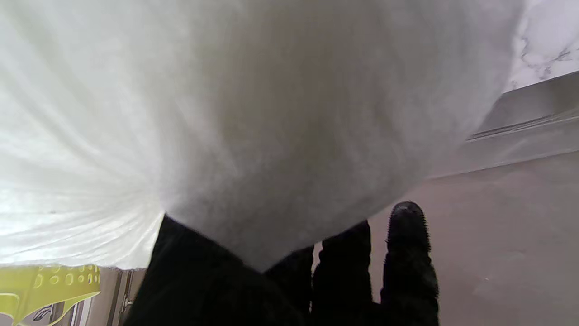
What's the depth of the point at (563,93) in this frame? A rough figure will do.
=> 34 centimetres.
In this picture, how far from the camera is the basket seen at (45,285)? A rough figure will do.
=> 31 centimetres.
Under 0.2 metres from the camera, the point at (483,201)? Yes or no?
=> No.
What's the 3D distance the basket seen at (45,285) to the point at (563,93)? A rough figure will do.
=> 75 centimetres.
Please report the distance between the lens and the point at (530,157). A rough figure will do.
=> 35 centimetres.
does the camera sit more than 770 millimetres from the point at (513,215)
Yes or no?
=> No.
